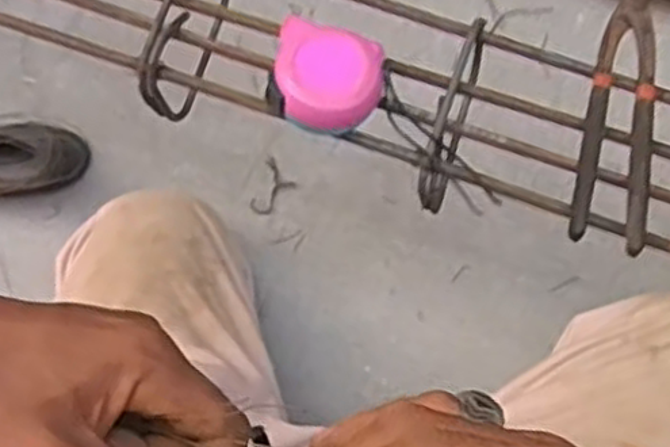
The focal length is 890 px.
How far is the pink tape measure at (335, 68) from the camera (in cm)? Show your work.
Edge pixels: (328, 26), (328, 134)
Real span ≈ 7.8 cm
Span in the image = 134 − 26 = 108 px
Distance = focal length × real span ÷ span in the image = 890 × 7.8 ÷ 108 = 64.3 cm
